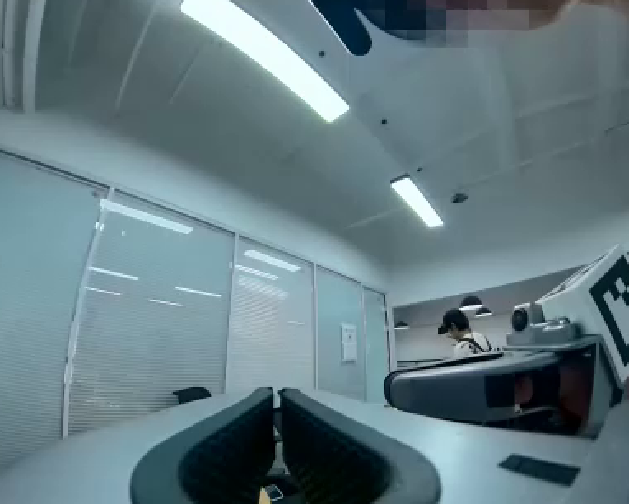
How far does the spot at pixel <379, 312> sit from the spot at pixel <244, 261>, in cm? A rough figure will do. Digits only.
263
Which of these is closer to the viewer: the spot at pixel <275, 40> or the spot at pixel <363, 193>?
spot at pixel <275, 40>
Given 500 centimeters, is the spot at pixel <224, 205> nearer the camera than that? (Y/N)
Y
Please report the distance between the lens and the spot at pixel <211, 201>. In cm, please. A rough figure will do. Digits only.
207
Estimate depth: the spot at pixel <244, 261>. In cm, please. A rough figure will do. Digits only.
217
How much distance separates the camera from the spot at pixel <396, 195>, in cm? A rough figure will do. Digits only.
357
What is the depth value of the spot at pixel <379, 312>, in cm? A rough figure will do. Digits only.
397
